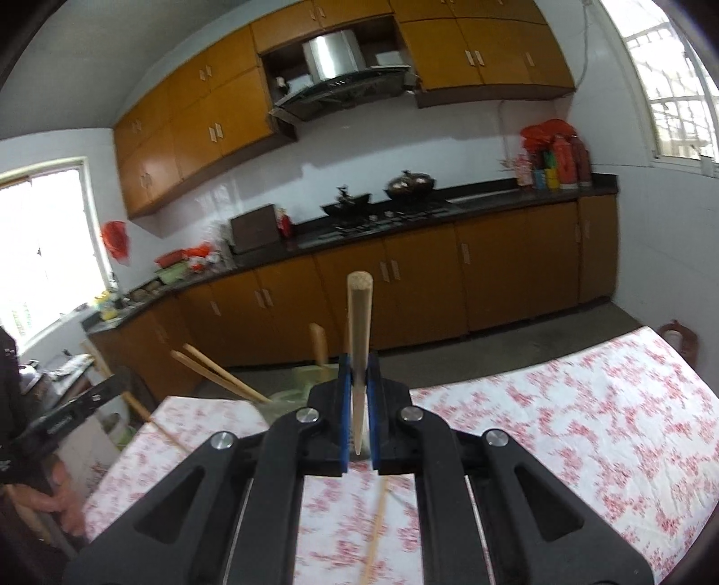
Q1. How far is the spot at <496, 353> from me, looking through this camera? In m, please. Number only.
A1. 1.37

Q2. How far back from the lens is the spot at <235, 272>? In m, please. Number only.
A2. 1.56

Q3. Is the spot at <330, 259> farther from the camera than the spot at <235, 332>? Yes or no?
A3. no

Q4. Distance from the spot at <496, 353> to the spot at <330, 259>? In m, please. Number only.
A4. 1.05

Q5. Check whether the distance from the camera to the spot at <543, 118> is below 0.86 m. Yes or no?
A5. no

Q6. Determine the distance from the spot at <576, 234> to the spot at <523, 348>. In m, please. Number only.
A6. 0.74

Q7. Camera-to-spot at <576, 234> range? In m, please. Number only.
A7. 1.20

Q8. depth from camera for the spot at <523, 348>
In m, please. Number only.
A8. 1.33

